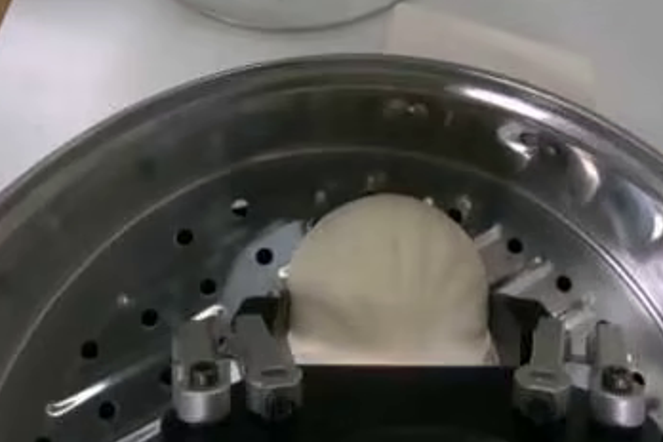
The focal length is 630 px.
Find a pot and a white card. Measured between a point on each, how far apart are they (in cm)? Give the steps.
Pot: pixel (124, 216), depth ~ 23.8 cm
White card: pixel (484, 50), depth ~ 44.4 cm
Offset in the image plane ~ 20.4 cm
Depth offset = 44.4 - 23.8 = 20.6 cm
Total distance = sqrt(offset in the image plane**2 + depth offset**2) = sqrt(20.4**2 + 20.6**2) = 29.0 cm
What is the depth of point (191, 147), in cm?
21.9
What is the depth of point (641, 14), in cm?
46.4
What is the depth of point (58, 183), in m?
0.18
